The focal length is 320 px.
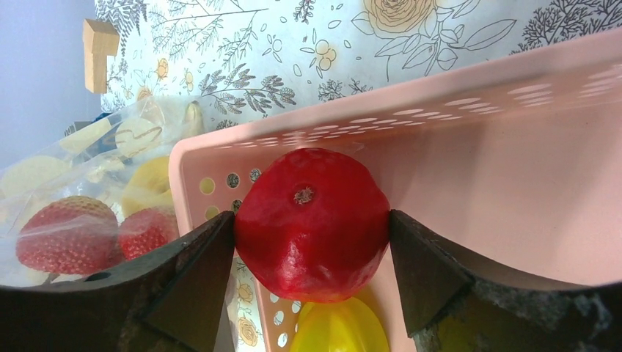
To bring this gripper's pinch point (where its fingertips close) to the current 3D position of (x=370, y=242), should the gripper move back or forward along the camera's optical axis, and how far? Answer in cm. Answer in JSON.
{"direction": "back", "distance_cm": 2.4}

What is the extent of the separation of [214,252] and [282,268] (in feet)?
0.08

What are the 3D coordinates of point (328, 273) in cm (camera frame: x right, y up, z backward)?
(0.5, -3.5, -11.7)

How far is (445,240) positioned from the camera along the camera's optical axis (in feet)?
0.34

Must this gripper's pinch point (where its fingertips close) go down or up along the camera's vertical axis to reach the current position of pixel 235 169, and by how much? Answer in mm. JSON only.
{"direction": "up", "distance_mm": 24}

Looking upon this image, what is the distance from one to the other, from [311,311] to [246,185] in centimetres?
8.0

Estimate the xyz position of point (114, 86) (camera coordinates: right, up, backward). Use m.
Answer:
(-0.231, 0.108, -0.364)

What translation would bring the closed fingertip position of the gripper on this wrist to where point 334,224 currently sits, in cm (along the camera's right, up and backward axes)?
(0.8, 0.2, 3.2)

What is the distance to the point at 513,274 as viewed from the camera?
7.5cm

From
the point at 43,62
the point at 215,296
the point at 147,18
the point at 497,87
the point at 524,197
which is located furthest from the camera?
the point at 43,62

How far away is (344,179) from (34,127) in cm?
49.6

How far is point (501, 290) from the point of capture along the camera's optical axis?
59 mm

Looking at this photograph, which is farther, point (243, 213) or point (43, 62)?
point (43, 62)

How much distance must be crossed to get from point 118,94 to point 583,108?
0.41 metres

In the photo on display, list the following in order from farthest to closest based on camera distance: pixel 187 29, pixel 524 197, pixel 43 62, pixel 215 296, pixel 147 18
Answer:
pixel 43 62 → pixel 147 18 → pixel 187 29 → pixel 524 197 → pixel 215 296

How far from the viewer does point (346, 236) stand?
0.12 meters

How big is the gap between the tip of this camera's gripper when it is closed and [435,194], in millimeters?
64

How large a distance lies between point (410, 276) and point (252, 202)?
6.7 cm

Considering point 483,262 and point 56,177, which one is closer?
point 483,262

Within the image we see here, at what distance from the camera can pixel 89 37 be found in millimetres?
332

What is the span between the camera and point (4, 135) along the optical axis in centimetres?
40.3

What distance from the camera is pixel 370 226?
0.412 ft

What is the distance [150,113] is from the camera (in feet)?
0.71

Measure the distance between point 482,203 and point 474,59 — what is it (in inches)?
2.58

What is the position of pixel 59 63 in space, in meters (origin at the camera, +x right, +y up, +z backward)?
(-0.345, 0.157, -0.424)

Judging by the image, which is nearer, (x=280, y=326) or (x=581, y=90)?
(x=581, y=90)

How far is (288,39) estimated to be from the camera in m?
0.20
